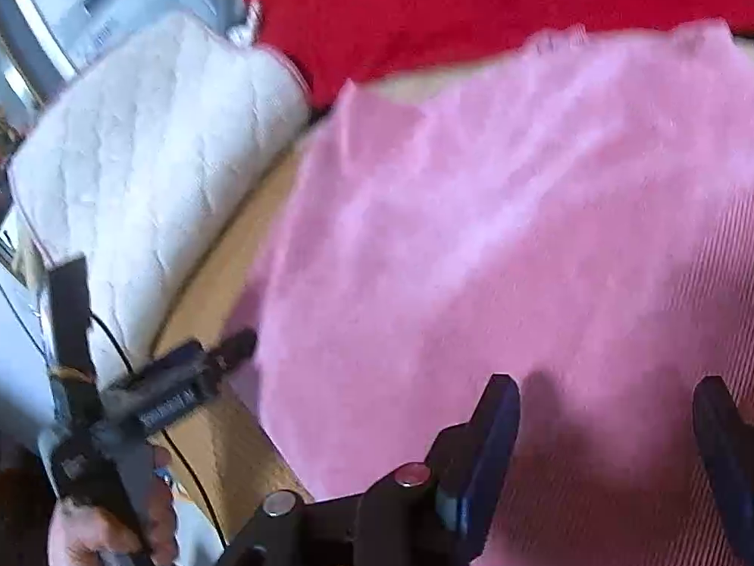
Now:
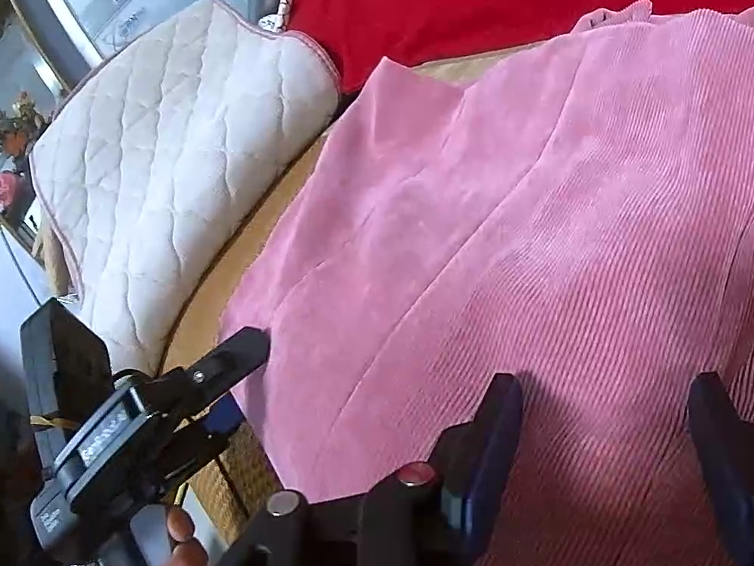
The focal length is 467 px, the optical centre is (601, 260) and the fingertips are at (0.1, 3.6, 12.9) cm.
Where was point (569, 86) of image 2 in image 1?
[516, 107]
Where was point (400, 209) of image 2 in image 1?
[375, 218]
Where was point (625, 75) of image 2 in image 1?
[563, 95]
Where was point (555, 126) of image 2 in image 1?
[506, 142]
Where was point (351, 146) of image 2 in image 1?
[328, 164]
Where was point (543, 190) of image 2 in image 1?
[500, 199]
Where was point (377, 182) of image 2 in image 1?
[353, 195]
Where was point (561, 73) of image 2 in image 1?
[508, 96]
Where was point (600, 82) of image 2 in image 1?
[542, 102]
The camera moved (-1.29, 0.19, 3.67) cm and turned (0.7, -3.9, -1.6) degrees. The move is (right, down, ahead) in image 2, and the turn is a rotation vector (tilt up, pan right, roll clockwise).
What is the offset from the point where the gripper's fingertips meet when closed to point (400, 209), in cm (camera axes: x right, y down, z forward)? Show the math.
Same point in image 1: (375, 218)
Lens distortion: too large to triangulate
Depth by eye ≈ 21.3 cm
Right of the camera ≈ -9.9 cm
Down from the camera ≈ -2.5 cm
Offset = (right, down, depth) − fingertips = (-9.9, -2.5, 21.3) − (0.1, 3.6, 12.9) = (-10.0, -6.1, 8.4) cm
Is that point where the fingertips would close? no
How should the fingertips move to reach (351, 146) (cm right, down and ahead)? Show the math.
Same point in image 1: (328, 164)
Lens distortion: too large to triangulate
Depth by eye ≈ 25.5 cm
Right of the camera ≈ -15.6 cm
Down from the camera ≈ -7.1 cm
Offset = (right, down, depth) − fingertips = (-15.6, -7.1, 25.5) − (0.1, 3.6, 12.9) = (-15.7, -10.7, 12.6) cm
Is that point where the fingertips would close? no
